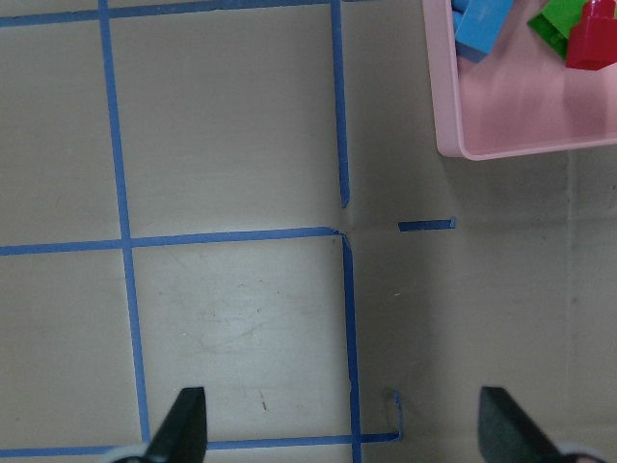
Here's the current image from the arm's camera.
<question>Does the robot need to move its hand up or down, as its camera sees things, to point at the green block at (553, 23)?</question>
<answer>up</answer>
<question>Does the robot need to move its hand up or down, as its camera sees things, to point at the red block at (592, 45)?</question>
<answer>up</answer>
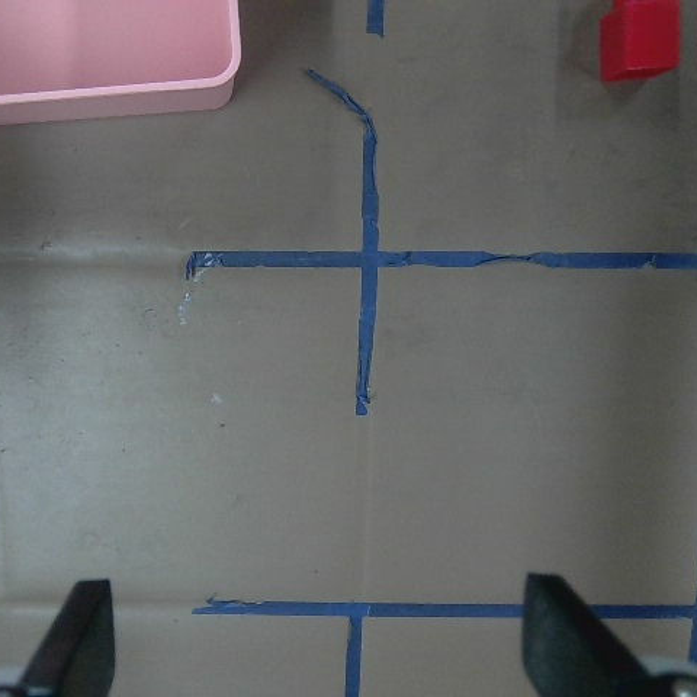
<question>Does the robot need to move its hand up or down, as its camera sees things, to point at the red block?</question>
<answer>up</answer>
